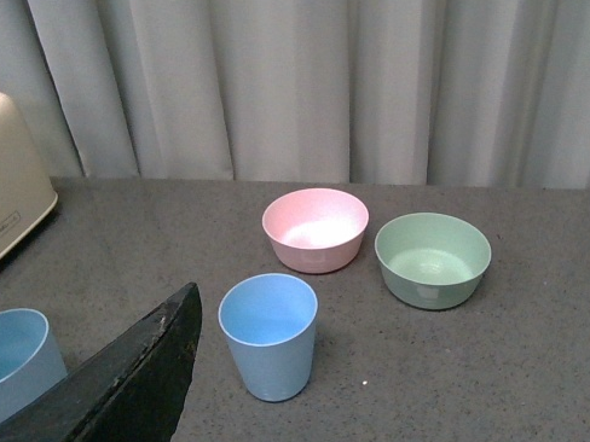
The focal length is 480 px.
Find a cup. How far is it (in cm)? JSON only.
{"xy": [267, 314], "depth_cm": 41.5}
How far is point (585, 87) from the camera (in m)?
0.638
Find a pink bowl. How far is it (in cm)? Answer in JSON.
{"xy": [313, 225], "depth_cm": 59.9}
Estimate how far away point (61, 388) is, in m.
0.069
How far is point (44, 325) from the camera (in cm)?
36.4
